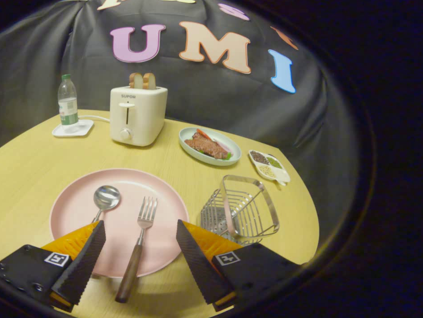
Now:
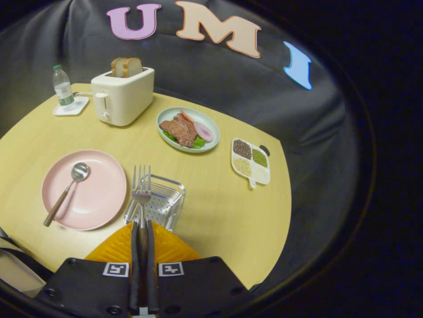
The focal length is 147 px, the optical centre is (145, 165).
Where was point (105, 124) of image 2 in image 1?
[122, 146]
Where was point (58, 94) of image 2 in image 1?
[63, 110]
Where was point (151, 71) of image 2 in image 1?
[165, 89]
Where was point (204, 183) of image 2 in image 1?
[246, 191]
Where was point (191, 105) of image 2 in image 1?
[200, 126]
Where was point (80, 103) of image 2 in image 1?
[84, 126]
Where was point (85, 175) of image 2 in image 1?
[115, 201]
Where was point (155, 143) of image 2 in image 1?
[185, 161]
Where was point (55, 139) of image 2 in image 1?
[59, 161]
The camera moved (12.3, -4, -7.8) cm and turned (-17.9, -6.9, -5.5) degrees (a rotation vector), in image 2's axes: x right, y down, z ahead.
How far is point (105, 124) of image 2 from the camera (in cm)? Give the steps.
Match in image 1: (122, 146)
Lens distortion: too large to triangulate
Depth ≈ 45.1 cm
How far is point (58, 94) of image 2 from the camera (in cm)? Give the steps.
Match in image 1: (63, 110)
Lens distortion: too large to triangulate
Depth ≈ 40.9 cm
